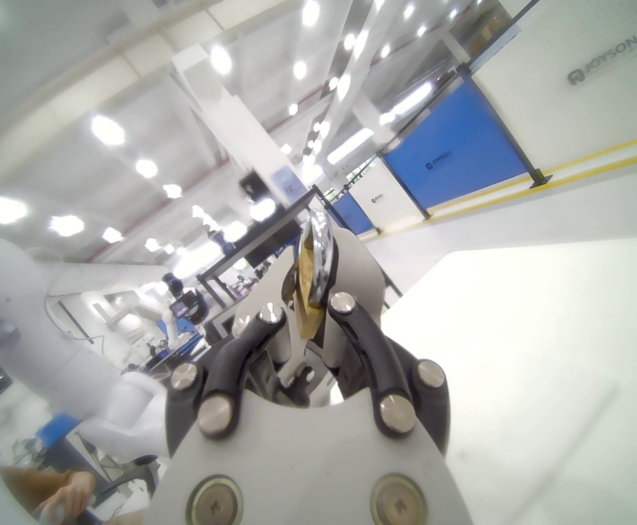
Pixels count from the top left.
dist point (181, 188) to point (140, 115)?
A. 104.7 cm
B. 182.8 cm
B. 182.8 cm

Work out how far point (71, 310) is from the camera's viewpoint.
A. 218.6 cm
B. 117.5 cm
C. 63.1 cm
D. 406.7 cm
D. 406.7 cm

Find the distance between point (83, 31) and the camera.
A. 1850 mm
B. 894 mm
A. 1850 mm

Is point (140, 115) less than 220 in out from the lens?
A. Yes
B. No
A. Yes

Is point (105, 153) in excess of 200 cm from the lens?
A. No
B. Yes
B. Yes

